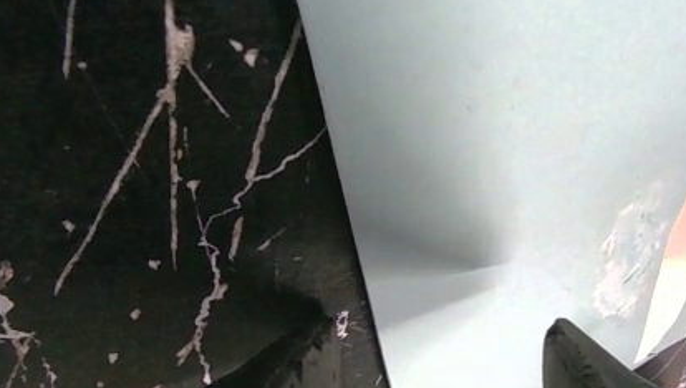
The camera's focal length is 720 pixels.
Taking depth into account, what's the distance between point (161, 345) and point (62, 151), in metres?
0.047 m.
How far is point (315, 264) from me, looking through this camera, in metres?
0.135 m.
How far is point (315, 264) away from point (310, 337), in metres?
0.015 m.
